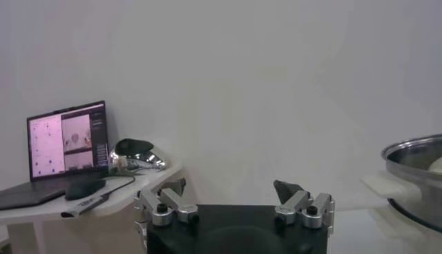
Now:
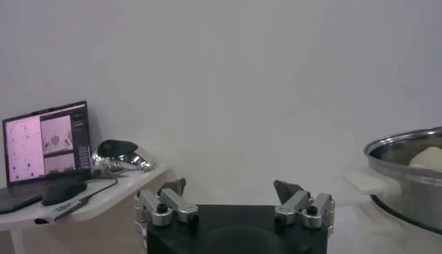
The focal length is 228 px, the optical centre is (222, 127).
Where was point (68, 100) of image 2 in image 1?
[87, 100]
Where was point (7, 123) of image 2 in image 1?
[30, 121]
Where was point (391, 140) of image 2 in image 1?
[410, 144]
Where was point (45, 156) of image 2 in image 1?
[65, 153]
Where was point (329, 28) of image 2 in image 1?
[346, 30]
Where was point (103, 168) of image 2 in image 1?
[120, 166]
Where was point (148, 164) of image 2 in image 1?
[163, 163]
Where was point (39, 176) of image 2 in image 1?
[60, 172]
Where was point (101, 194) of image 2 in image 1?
[120, 191]
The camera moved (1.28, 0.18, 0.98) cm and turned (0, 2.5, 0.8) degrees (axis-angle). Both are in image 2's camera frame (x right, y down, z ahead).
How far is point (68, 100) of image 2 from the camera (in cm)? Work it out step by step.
In image 1: (87, 100)
Lens distortion: small
With the camera's turn undone = (87, 100) rotated by (0, -2.5, -0.8) degrees = (73, 101)
Parallax in x = 73 - 68 = 5 px, too small to triangulate
Depth by eye ≈ 81.2 cm
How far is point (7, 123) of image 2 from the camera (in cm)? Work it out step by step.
In image 1: (30, 121)
Lens distortion: small
With the camera's turn undone = (30, 121) rotated by (0, -2.5, -0.8) degrees = (12, 124)
Parallax in x = 12 - 7 = 5 px, too small to triangulate
Depth by eye ≈ 84.5 cm
